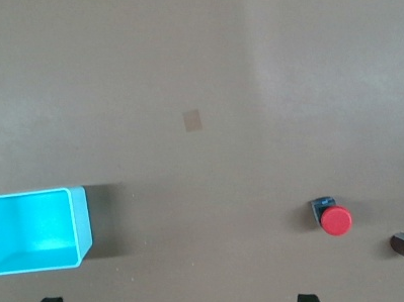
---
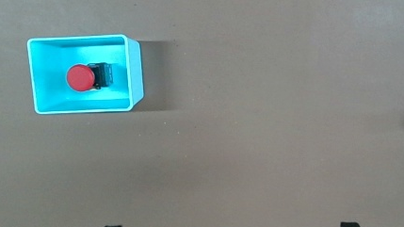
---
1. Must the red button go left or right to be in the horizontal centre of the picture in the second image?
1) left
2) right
2) right
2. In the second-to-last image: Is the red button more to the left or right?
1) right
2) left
1) right
